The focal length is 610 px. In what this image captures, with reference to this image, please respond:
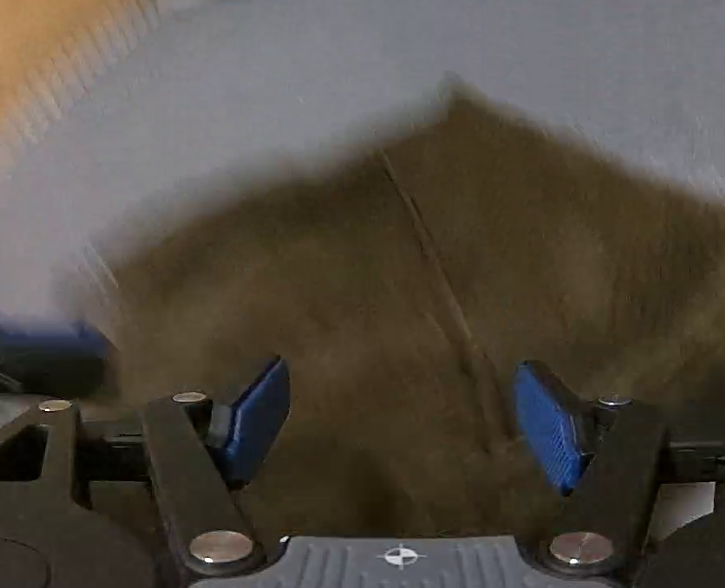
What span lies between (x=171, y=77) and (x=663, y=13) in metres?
0.61

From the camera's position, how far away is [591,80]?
0.36 metres

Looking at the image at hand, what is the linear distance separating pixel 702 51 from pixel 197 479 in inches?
15.36

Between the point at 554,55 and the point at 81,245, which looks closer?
the point at 554,55

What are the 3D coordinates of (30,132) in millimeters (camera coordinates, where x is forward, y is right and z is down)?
(957, -605, -273)

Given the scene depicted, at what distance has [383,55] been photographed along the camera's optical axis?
509 mm

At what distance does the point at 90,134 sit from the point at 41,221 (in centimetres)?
17.1

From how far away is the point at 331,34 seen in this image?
0.59 metres

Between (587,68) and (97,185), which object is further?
(97,185)

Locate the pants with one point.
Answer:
(459, 284)

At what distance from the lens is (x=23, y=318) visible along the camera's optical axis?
0.53 m

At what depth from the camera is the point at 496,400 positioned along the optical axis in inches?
9.46

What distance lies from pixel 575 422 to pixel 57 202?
2.351 feet

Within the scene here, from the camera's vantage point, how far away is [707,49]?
32.6 centimetres

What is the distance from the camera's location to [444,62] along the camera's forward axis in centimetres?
45.6

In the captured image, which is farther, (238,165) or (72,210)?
(72,210)

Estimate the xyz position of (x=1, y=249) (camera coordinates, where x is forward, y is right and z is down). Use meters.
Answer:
(0.682, -0.463, -0.045)

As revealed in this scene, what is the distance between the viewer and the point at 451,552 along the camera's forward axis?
59 mm
